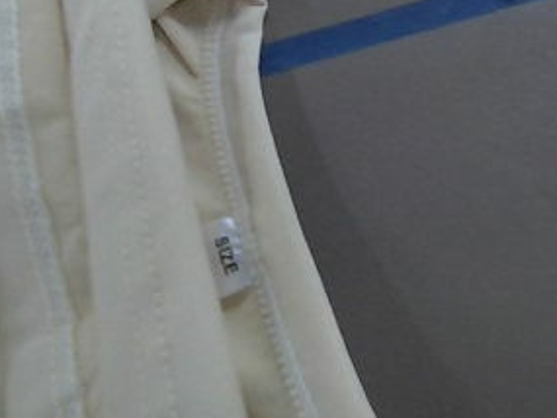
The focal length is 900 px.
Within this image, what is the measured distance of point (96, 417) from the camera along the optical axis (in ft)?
0.65

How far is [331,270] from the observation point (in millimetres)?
223

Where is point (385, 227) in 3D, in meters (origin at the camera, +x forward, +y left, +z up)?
(0.222, -0.027, -0.005)

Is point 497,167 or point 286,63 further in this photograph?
point 286,63

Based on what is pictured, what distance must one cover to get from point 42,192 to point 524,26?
13.0 cm

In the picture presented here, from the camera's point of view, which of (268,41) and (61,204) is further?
(268,41)

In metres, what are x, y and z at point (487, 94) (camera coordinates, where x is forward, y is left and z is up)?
(0.230, -0.054, 0.030)

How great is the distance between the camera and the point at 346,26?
0.817ft

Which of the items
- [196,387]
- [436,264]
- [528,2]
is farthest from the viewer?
[528,2]

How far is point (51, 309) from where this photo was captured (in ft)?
0.70

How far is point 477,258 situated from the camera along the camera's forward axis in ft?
0.70

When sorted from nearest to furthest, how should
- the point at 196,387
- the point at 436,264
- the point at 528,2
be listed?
1. the point at 196,387
2. the point at 436,264
3. the point at 528,2

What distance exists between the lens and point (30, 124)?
0.730 feet

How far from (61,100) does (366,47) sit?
0.08m

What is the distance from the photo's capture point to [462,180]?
0.730 ft

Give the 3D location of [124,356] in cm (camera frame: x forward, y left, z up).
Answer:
(19.1, 3.1, -3.0)

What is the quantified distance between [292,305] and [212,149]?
0.04 meters

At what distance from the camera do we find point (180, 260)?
0.639 ft

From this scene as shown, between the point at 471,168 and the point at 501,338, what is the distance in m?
0.04

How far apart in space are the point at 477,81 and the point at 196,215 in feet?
0.28

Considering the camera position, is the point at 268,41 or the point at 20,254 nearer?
the point at 20,254

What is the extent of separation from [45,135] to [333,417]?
9.6 centimetres

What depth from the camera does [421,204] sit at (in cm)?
22.3
